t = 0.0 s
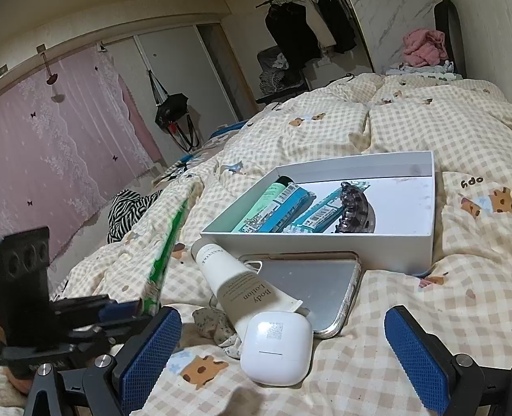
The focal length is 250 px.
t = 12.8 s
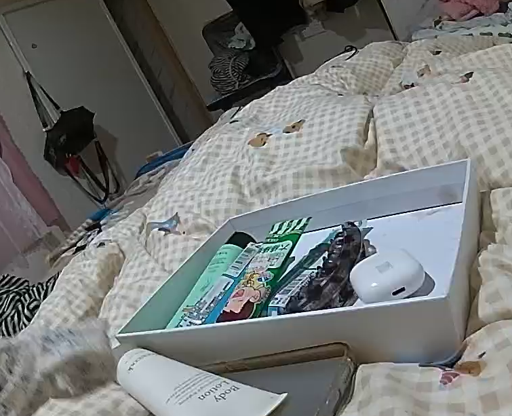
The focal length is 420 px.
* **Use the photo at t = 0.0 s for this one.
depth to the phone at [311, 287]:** 0.182 m
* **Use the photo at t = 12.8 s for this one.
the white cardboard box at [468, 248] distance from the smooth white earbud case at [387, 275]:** 0.052 m
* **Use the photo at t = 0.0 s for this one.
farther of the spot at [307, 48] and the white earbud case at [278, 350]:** The spot at [307, 48]
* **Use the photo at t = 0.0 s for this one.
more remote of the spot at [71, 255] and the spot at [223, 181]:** The spot at [71, 255]
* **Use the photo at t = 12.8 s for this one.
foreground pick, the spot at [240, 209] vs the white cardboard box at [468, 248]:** The white cardboard box at [468, 248]
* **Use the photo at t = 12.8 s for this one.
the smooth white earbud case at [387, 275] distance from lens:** 0.239 m
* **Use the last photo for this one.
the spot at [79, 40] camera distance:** 2.239 m
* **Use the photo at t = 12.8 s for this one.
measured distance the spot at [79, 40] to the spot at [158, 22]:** 0.796 m
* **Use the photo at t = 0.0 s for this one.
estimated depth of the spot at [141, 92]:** 1.742 m
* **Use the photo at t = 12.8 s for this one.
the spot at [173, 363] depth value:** 0.245 m
